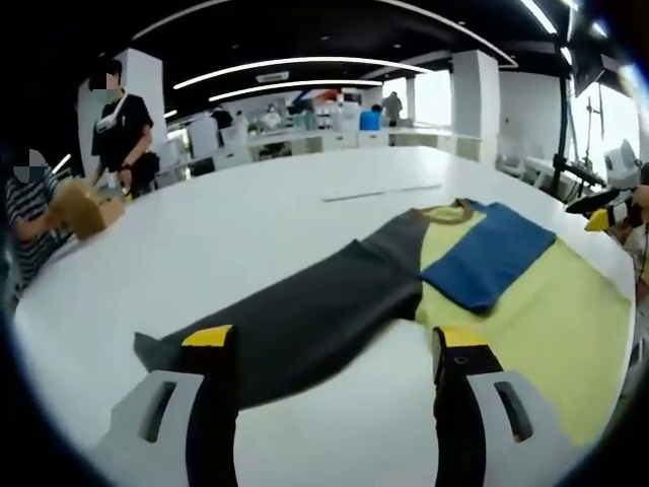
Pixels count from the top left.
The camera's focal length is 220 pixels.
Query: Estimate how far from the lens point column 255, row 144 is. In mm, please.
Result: It's 1989 mm away.
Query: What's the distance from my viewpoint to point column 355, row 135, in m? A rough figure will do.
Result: Somewhere near 2.18 m.
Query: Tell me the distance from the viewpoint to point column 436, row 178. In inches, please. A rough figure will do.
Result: Estimated at 21 in.
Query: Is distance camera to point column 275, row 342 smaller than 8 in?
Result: yes
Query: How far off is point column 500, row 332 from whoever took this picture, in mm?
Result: Close to 138 mm.
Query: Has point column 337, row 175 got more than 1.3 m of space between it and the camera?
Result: no
